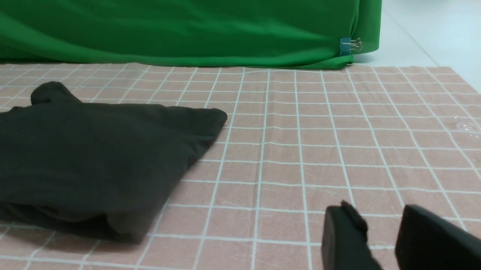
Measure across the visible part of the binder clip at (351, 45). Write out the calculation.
True span ~ 4.6 cm
Edges: (339, 47), (362, 45)
Span in the image = sqrt((362 - 339)**2 + (47 - 45)**2) = 23 px
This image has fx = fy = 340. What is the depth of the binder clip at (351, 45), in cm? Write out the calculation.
Distance from the camera = focal length * true span / span in the image = 340 * 4.6 / 23 = 68.0 cm
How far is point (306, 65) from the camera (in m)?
0.662
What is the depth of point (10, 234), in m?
0.329
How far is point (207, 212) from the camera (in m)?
0.346
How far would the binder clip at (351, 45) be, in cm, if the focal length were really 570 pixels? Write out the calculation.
Distance from the camera = focal length * true span / span in the image = 570 * 4.6 / 23 = 114.0 cm
